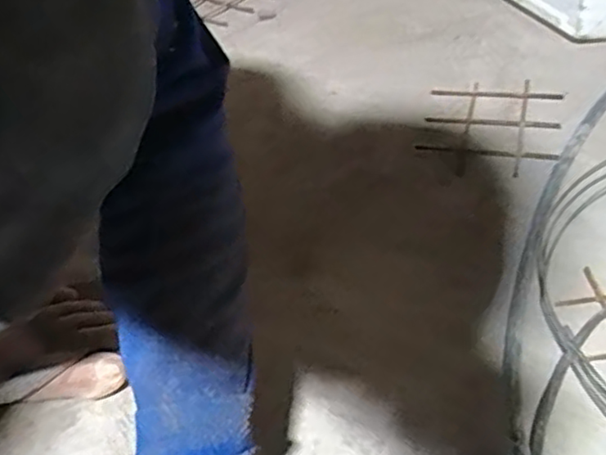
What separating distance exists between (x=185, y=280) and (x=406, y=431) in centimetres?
20.9

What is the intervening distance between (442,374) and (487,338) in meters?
0.04

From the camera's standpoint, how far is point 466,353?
0.49 m

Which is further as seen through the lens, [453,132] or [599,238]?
[453,132]

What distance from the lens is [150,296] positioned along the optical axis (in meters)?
0.34

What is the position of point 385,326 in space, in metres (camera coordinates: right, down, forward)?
(0.068, 0.081, 0.529)

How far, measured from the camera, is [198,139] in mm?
340

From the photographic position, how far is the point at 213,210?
332 mm

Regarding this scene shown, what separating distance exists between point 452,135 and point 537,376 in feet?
1.05

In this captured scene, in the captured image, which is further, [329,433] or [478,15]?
[478,15]

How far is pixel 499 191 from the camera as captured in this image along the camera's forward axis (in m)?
0.61

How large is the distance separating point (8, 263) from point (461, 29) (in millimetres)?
702

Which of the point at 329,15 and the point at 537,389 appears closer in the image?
the point at 537,389

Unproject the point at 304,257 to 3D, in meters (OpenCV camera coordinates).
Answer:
(0.002, 0.028, 0.601)

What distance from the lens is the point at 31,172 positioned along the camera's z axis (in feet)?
0.73

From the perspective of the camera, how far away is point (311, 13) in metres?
1.04

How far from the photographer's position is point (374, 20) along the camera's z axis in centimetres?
97.3

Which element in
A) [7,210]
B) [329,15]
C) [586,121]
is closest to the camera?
[7,210]

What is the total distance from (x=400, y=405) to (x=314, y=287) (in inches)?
5.39

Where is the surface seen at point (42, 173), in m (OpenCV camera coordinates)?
(-0.087, -0.018, 0.229)

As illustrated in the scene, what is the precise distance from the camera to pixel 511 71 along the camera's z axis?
0.79 metres

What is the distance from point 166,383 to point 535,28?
702 millimetres

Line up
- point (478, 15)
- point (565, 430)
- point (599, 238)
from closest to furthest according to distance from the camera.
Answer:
point (565, 430), point (599, 238), point (478, 15)
